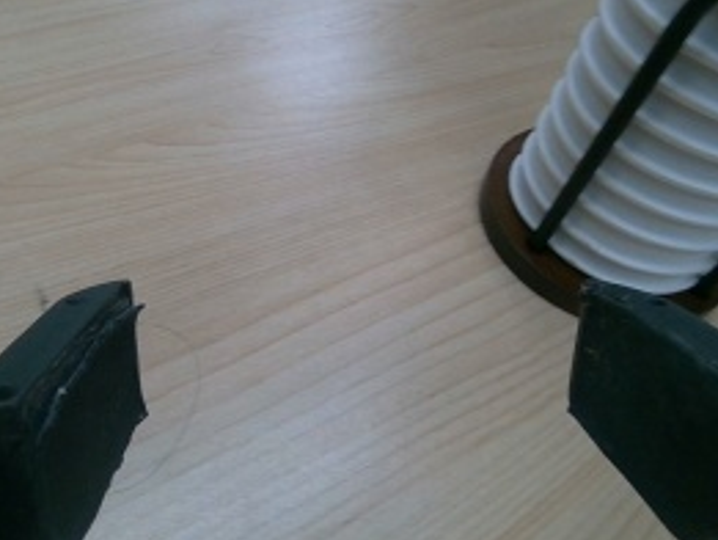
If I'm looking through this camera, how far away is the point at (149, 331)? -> 20 cm
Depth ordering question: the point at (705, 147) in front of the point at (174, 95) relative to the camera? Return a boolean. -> true
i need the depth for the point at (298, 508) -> 18 cm
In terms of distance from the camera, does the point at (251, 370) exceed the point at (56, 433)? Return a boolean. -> true
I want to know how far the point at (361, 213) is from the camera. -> 25 cm
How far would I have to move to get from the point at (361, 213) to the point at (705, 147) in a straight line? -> 12 cm
